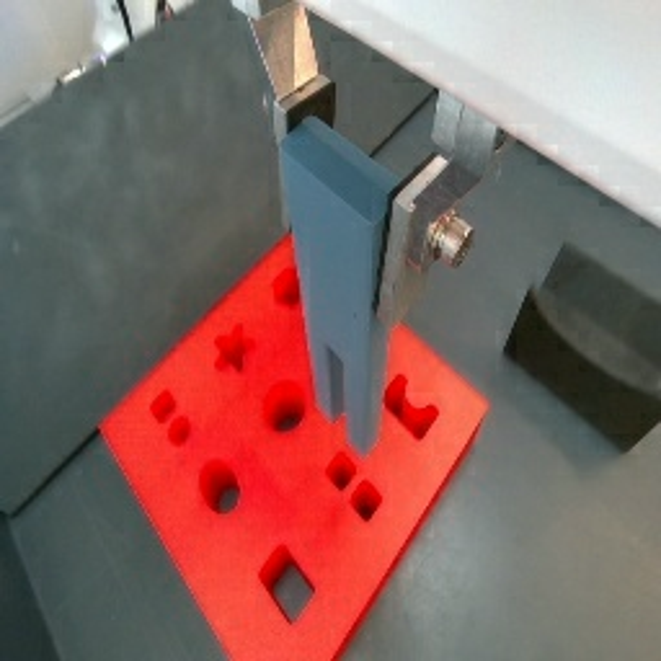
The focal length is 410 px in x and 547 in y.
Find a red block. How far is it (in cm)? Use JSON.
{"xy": [225, 447], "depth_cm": 32.3}
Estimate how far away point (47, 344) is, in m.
0.364
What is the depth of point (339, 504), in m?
0.297
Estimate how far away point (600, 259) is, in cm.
43.8
